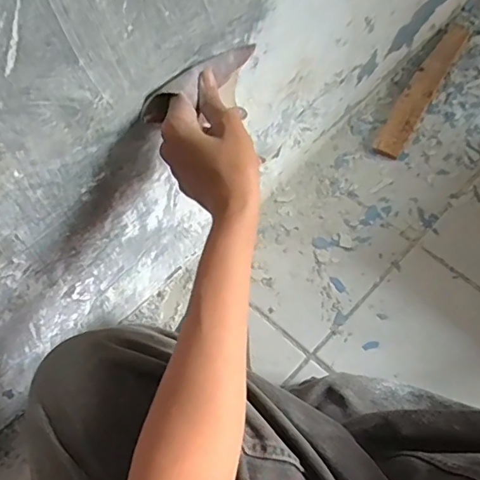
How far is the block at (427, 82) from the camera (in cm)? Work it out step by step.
Edges: (460, 23), (382, 155)
Actual size: about 22.4 cm
Size in the image = sqrt((460 - 382)^2 + (155 - 23)^2) = 153 px
Focal length: about 490 px
Depth = focal length * actual size / size in the image = 490 * 22.4 / 153 = 71.7 cm
